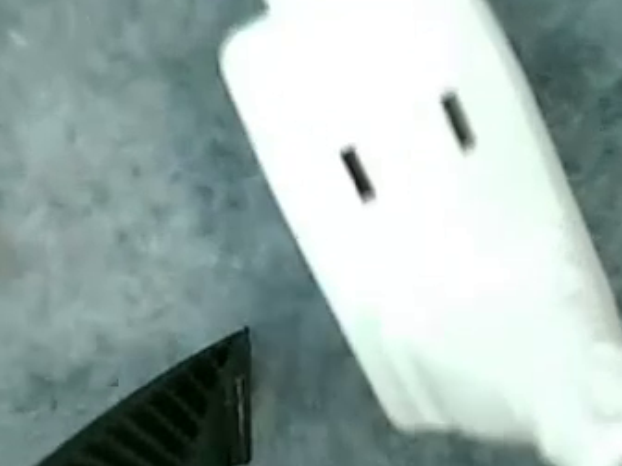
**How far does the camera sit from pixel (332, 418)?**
Roughly 12.3 cm.

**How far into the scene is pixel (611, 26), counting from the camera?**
Roughly 10.2 cm.

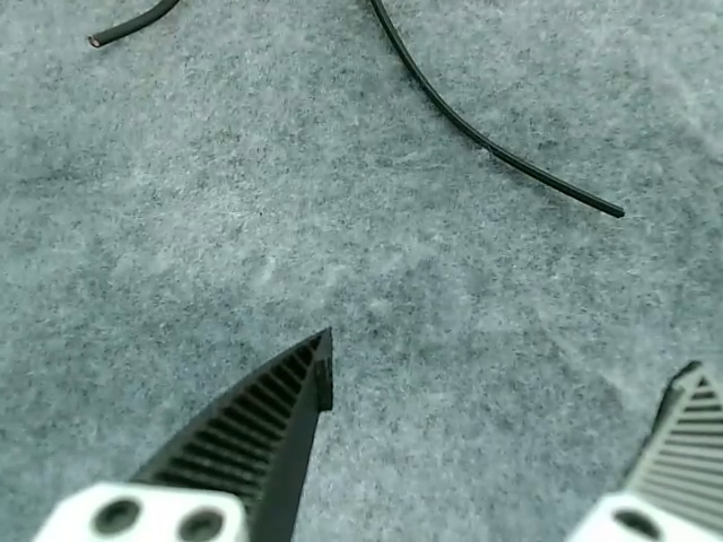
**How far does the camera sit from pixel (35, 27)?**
Roughly 21.2 cm.

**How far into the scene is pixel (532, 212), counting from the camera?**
Roughly 17.6 cm.

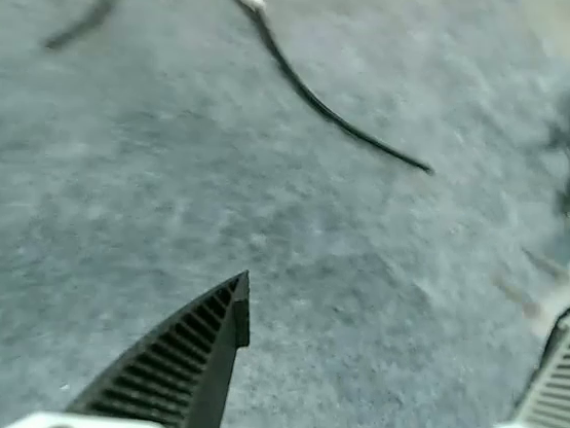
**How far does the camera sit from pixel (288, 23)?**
Roughly 24.0 cm.

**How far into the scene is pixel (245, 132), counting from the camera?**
Roughly 22.7 cm.

